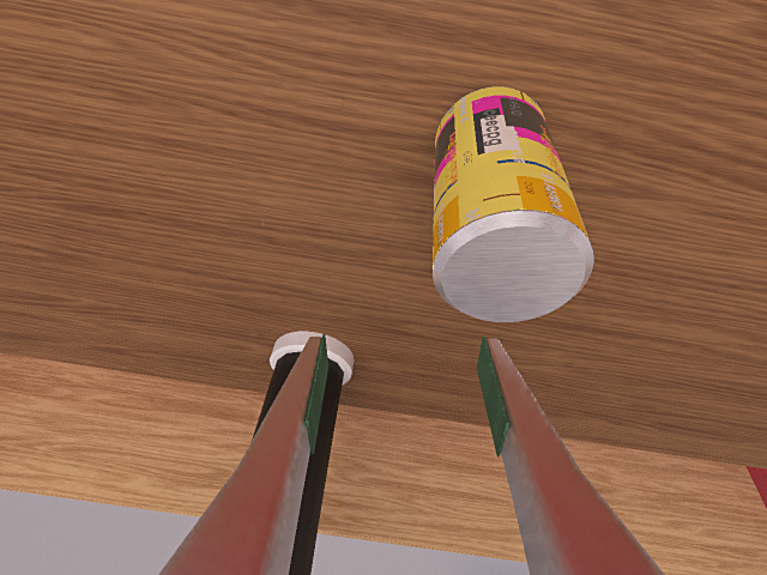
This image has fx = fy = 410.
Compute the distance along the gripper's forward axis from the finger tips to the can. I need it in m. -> 0.047 meters
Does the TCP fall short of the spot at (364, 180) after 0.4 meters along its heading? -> no
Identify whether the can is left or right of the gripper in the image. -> right
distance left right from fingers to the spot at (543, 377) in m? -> right: 0.166 meters
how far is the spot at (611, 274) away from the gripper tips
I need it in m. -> 0.267 meters
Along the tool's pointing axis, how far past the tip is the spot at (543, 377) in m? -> 0.217 meters
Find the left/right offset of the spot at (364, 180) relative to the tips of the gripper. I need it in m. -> left: 0.022 meters
